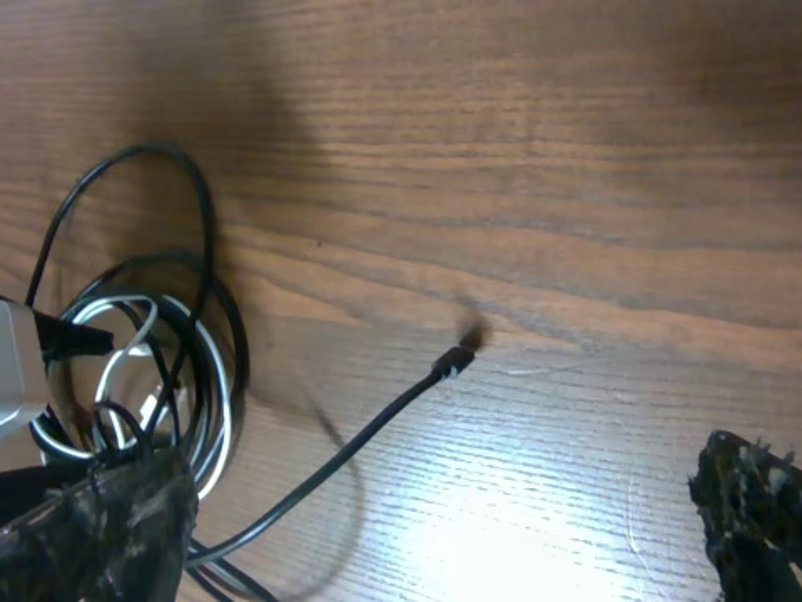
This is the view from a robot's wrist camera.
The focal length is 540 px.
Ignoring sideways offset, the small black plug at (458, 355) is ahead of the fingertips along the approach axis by 148 millimetres.
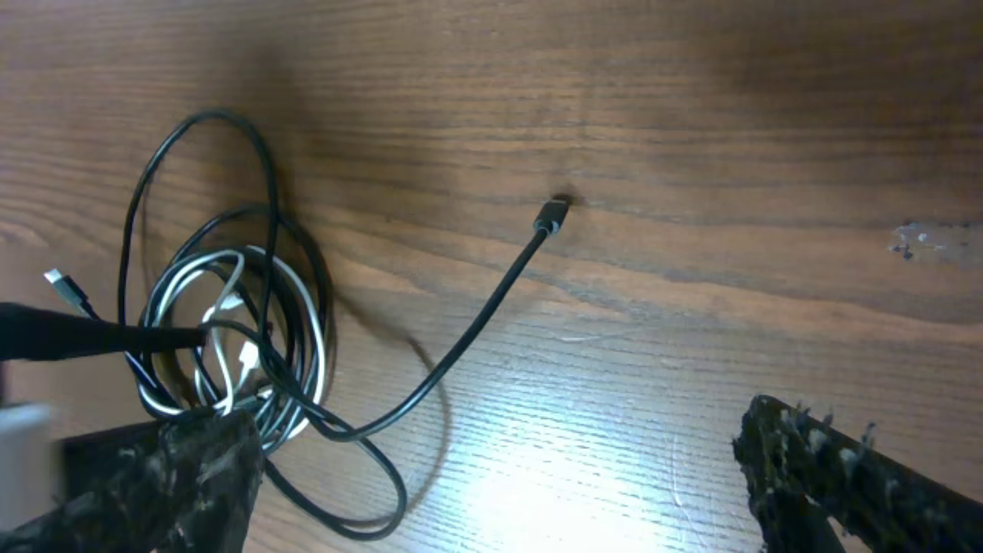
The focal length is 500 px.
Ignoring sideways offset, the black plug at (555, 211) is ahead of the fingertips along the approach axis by 158 millimetres.
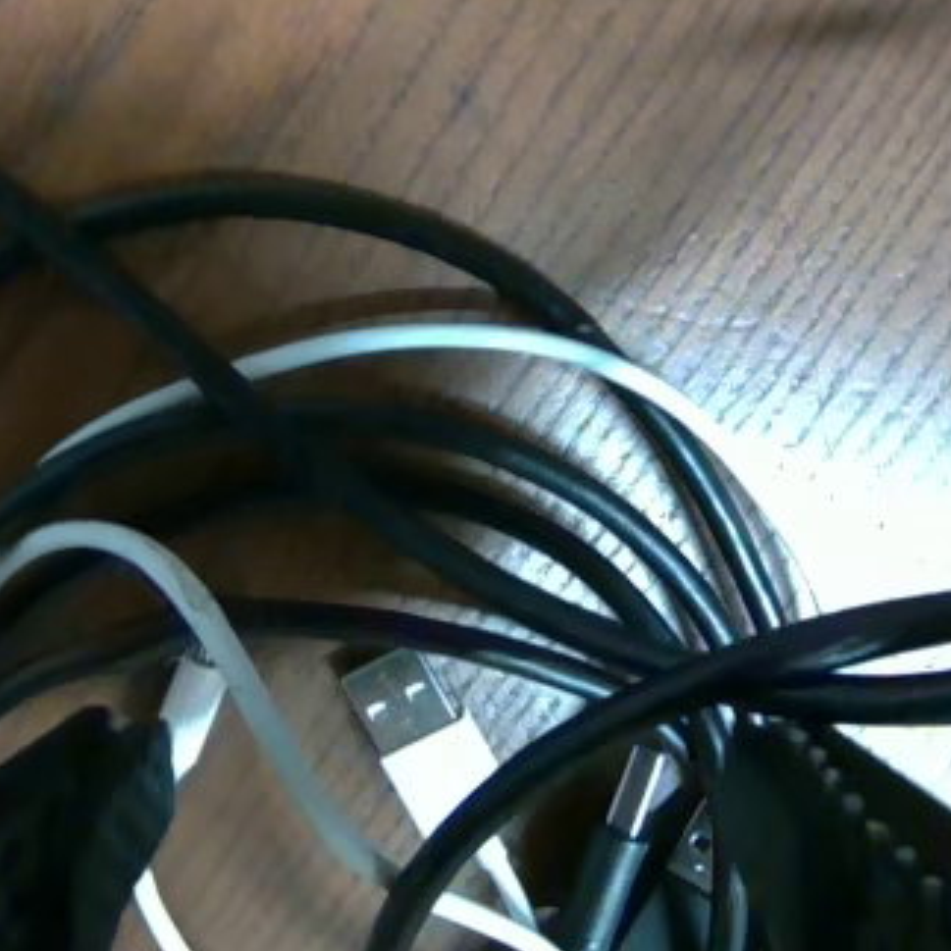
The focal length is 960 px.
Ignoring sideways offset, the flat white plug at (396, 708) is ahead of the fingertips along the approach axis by 32 millimetres.
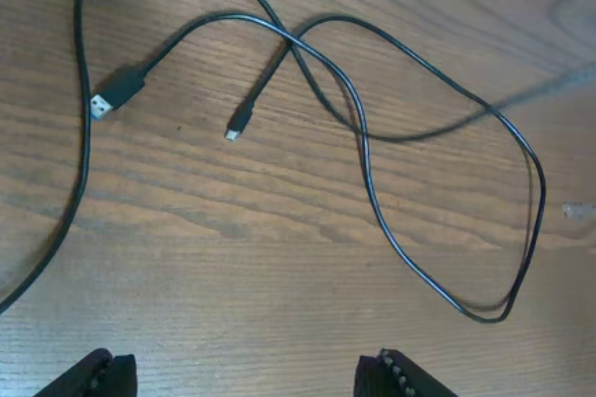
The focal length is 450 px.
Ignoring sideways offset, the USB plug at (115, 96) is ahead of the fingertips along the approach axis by 207 millimetres.
